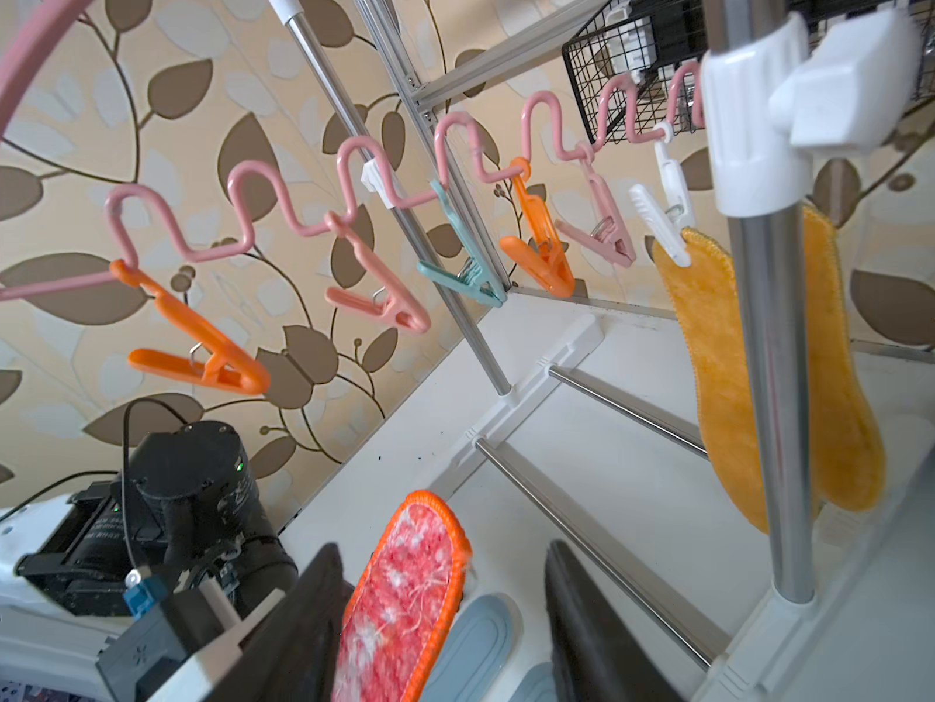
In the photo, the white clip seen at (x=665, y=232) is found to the right of the gripper.
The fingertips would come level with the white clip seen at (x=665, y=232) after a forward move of 170 mm.
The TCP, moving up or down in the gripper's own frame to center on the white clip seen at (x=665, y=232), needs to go 40 mm up.
